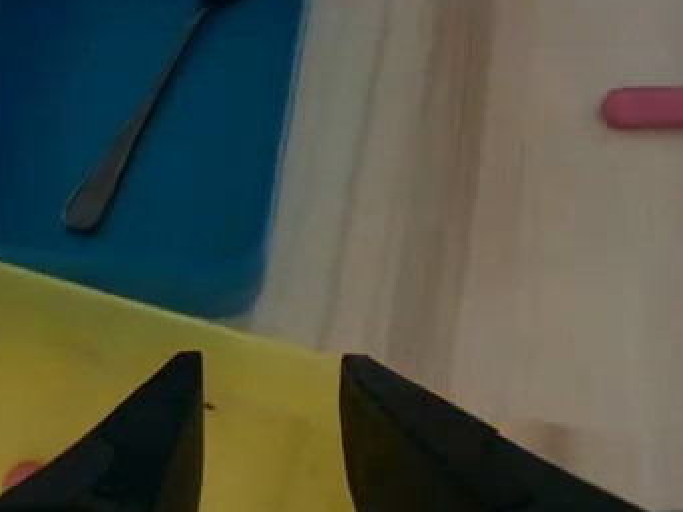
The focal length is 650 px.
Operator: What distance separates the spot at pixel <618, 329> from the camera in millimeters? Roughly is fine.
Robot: 264 mm
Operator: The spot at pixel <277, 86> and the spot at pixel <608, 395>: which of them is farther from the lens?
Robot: the spot at pixel <277, 86>
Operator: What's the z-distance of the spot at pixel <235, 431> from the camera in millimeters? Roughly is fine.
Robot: 241 mm
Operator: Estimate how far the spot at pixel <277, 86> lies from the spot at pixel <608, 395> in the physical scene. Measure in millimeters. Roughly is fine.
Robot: 190 mm
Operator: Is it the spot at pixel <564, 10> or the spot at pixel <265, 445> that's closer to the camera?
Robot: the spot at pixel <265, 445>
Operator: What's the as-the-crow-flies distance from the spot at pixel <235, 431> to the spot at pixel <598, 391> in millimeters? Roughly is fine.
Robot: 135 mm
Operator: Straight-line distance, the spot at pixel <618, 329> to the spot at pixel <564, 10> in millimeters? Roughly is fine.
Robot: 157 mm
